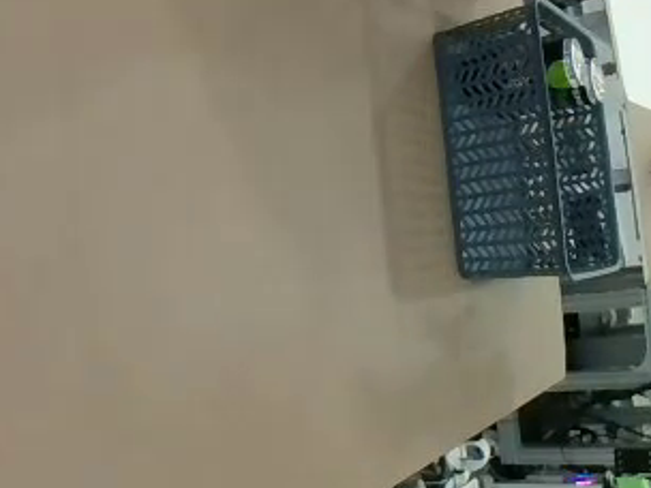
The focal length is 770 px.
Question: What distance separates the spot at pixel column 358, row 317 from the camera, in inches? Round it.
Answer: approximately 26 inches

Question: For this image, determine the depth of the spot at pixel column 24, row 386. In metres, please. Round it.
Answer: approximately 0.40 metres

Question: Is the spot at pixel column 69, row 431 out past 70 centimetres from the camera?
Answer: no

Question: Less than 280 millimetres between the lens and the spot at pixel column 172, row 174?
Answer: no

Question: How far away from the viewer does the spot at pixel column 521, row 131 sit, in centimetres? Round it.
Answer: approximately 78 centimetres

